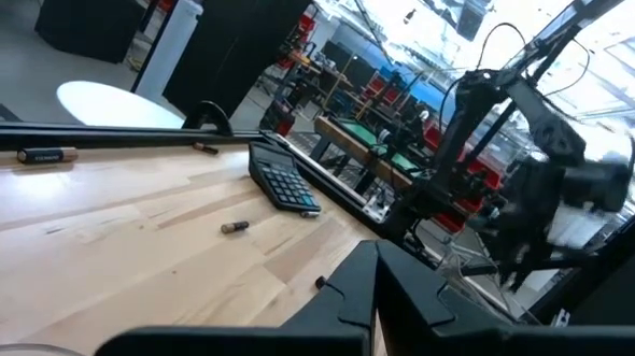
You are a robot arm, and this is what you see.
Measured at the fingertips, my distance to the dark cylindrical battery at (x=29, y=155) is 383 millimetres.
